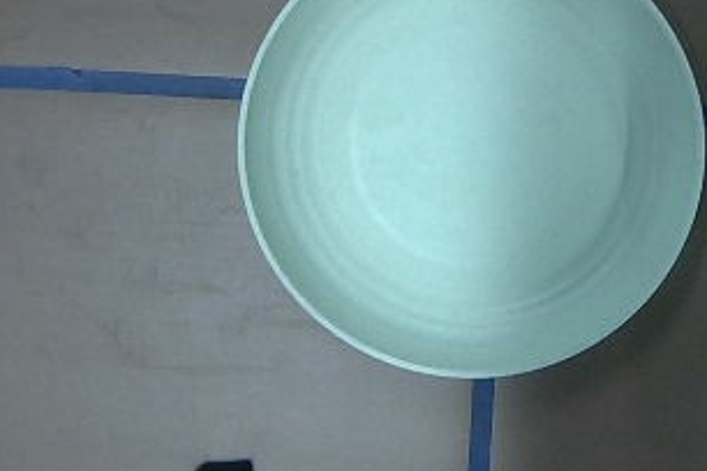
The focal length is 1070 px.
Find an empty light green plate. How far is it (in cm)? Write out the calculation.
Pixel: (472, 139)
Edge pixels: (239, 147), (705, 147)
Apparent size = 705 − 239 = 466 px
Actual size ≈ 20.0 cm
Distance from the camera = focal length × actual size ÷ apparent size = 1070 × 20.0 ÷ 466 = 45.9 cm
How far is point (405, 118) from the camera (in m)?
0.48
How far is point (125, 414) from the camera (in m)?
0.49
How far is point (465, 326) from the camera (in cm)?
48.2
